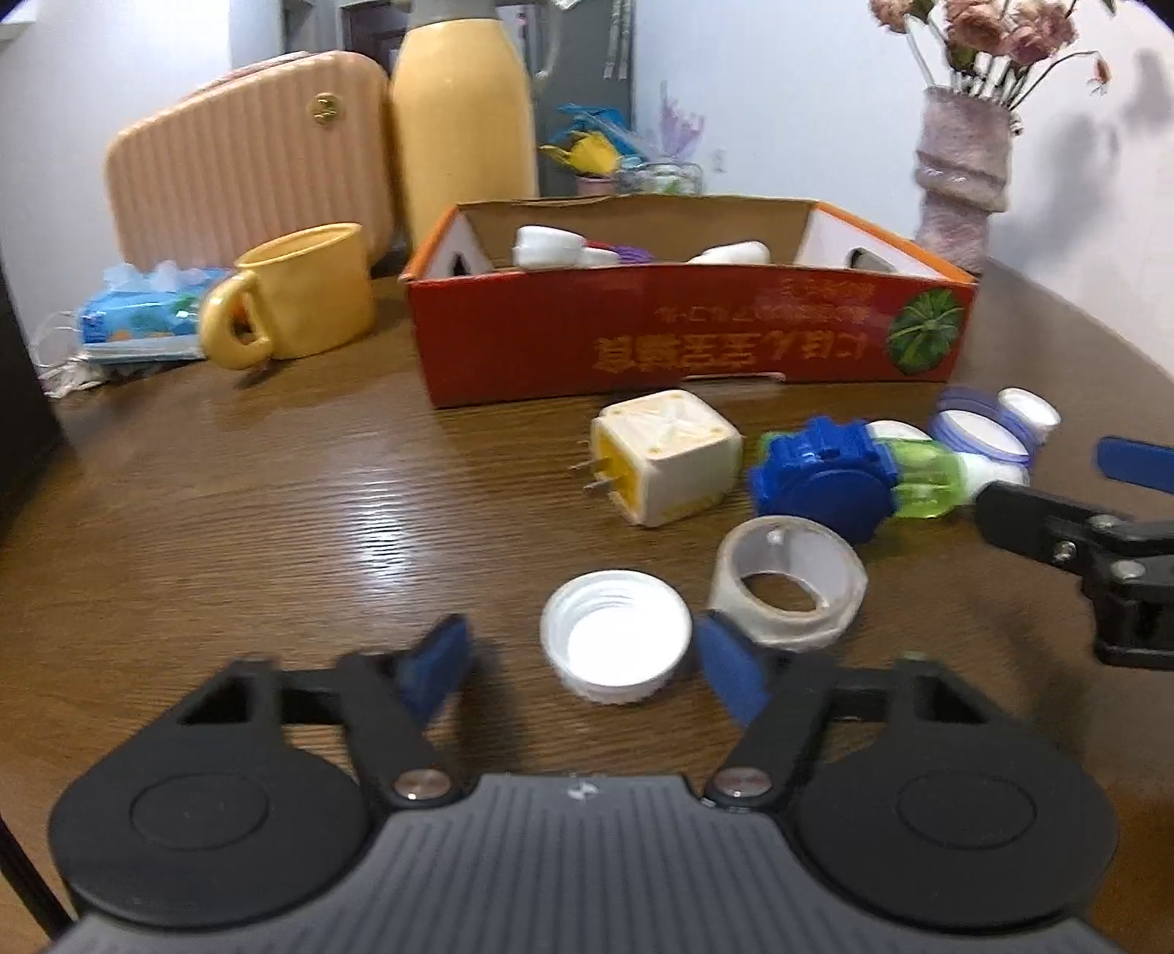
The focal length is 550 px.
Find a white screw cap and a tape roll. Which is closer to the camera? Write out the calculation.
White screw cap: pixel (615, 635), depth ≈ 15.2 cm
Tape roll: pixel (786, 581), depth ≈ 18.0 cm
Comparison: 15.2 < 18.0
Closer: white screw cap
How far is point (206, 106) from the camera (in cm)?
31.3
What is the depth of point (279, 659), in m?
0.16
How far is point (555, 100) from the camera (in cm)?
235.3
